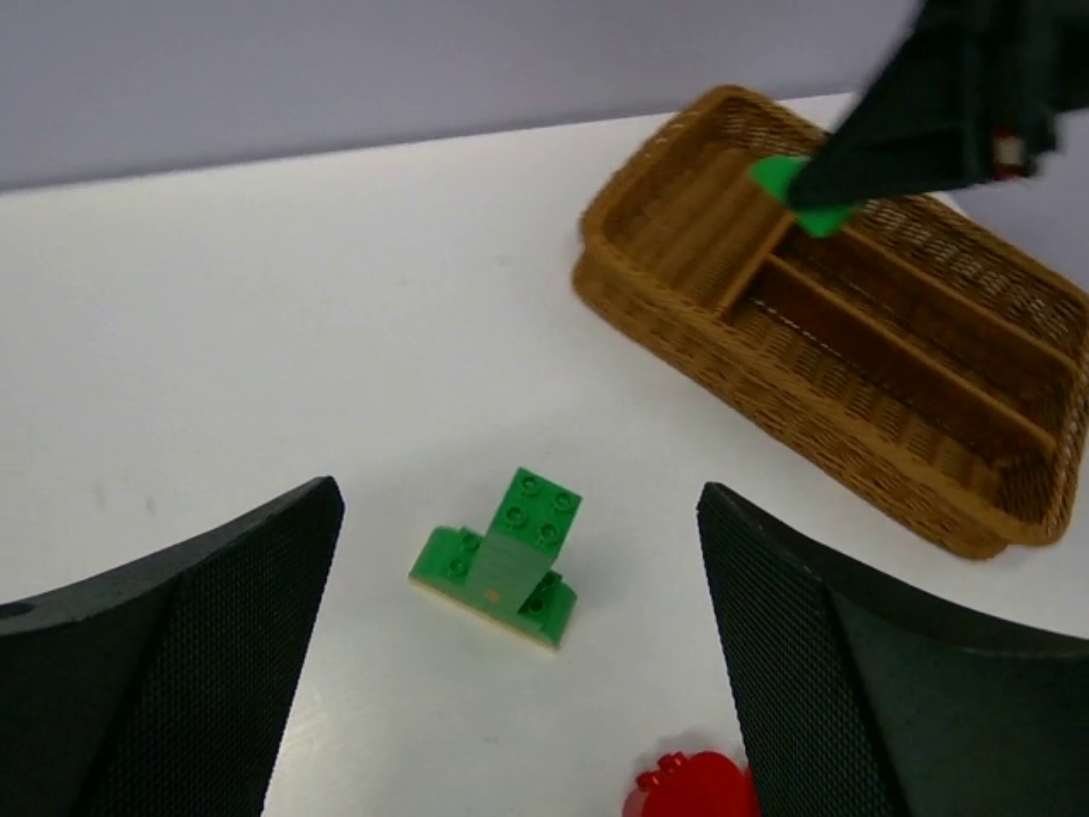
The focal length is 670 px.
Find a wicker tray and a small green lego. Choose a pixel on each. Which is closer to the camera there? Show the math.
Wicker tray: at (902, 348), depth: about 49.2 cm
Small green lego: at (501, 574), depth: about 31.4 cm
Depths: 31.4 < 49.2
Closer: small green lego
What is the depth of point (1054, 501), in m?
0.445
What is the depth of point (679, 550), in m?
0.434
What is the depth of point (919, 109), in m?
0.259
